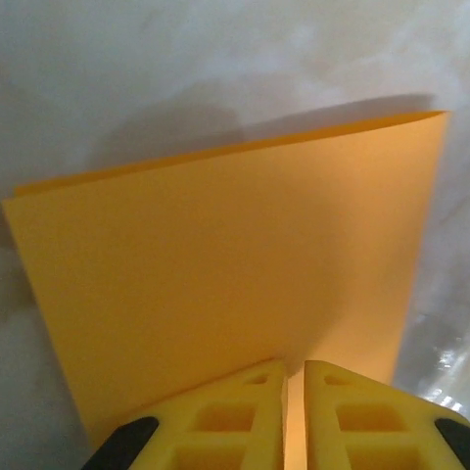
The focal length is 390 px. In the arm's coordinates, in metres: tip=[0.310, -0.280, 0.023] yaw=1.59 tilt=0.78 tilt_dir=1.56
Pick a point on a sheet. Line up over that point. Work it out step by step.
Sheet: pixel (231, 264)
Where the gripper would land: (277, 364)
Error right in the picture ≈ -0.014 m
Error up in the picture ≈ 0.037 m
Picture right, in the arm's axes = (cos(yaw), sin(yaw)) = (cos(1.59), sin(1.59)) = (-0.019, 1.000)
Picture up, in the arm's axes = (-sin(yaw), cos(yaw)) = (-1.000, -0.019)
Move = error right · picture right + error up · picture up = -0.014 · (-0.019, 1.000) + 0.037 · (-1.000, -0.019) = (-0.037, -0.015) m
New position = tip + move = (0.310, -0.280) + (-0.037, -0.015) = (0.273, -0.295) m
Distance to move = √((-0.037)² + (-0.015)²) = 0.040 m
Lined up to begin with (within 0.02 m)? 0.040 ≥ 0.02, so no
